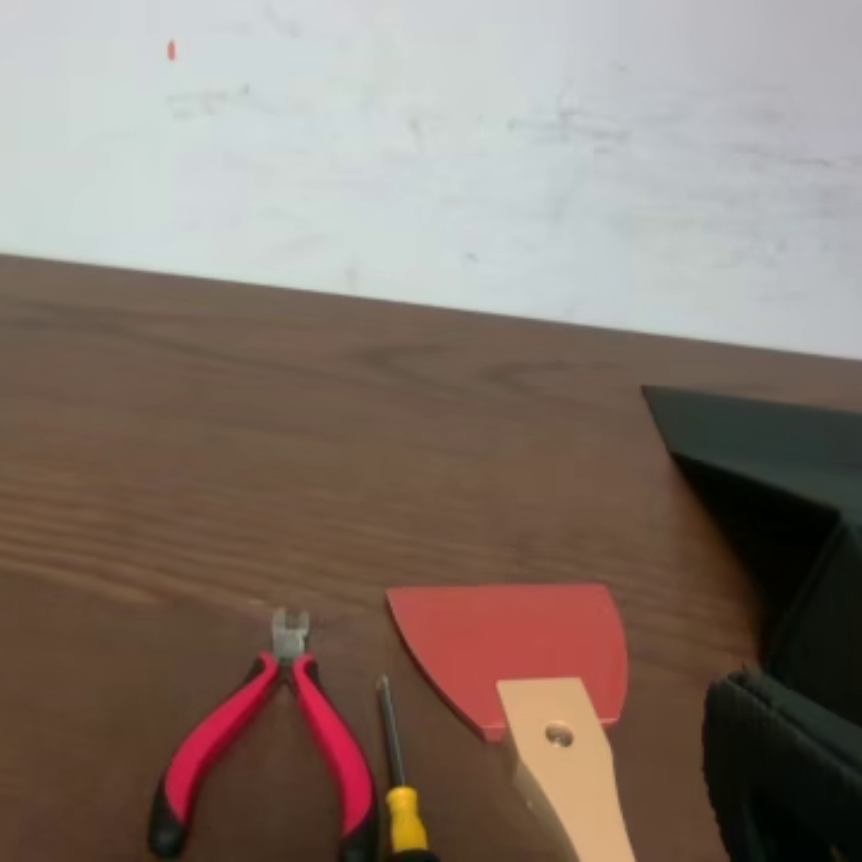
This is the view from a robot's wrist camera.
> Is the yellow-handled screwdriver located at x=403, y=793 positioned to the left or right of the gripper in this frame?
Right.
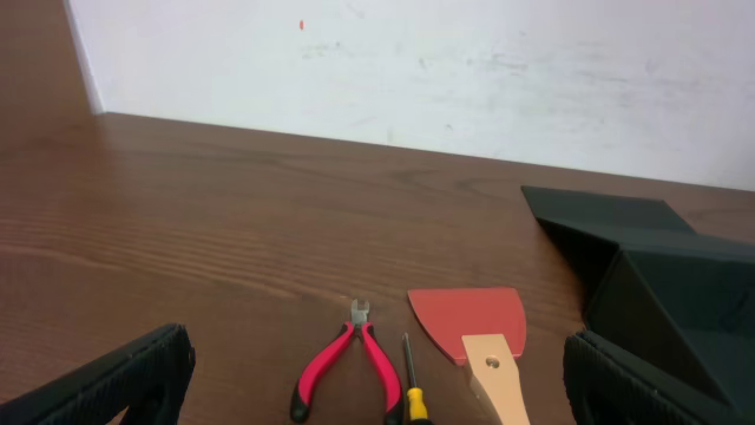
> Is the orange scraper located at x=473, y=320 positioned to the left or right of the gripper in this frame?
Right.
